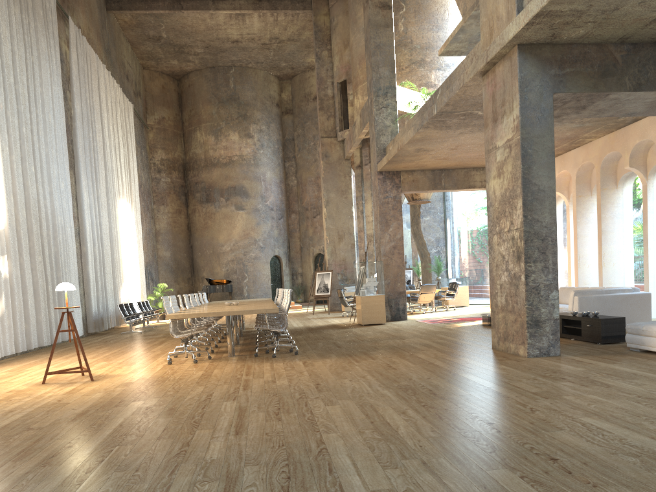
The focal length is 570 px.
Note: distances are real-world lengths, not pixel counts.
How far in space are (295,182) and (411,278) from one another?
913 cm

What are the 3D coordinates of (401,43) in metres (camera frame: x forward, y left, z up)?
(18.26, -2.22, 6.08)

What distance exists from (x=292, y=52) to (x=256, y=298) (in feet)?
37.3

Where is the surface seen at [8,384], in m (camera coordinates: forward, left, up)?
(7.28, 4.19, -1.80)

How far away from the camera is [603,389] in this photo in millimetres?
4948

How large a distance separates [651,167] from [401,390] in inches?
345

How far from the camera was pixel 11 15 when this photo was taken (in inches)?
483

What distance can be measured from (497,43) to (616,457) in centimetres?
575

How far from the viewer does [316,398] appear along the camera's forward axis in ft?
17.2

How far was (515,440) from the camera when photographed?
3541 millimetres

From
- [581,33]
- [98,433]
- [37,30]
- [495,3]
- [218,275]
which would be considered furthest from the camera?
[218,275]

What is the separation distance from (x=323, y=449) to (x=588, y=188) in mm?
11977

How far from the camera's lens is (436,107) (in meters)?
10.0

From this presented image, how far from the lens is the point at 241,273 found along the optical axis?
90.5 ft

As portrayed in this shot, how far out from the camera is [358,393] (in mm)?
5385

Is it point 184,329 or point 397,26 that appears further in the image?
point 397,26

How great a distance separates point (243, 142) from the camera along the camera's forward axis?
28.1 metres

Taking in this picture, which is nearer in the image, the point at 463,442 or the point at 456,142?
the point at 463,442

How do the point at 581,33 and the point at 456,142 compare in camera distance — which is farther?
the point at 456,142

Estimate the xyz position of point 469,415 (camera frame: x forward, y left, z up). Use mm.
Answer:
(4250, -1093, -1303)

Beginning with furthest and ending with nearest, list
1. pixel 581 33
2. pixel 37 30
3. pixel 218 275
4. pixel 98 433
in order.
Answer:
1. pixel 218 275
2. pixel 37 30
3. pixel 581 33
4. pixel 98 433

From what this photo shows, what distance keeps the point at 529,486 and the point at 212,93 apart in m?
27.6

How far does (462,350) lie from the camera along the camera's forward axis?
26.6 feet
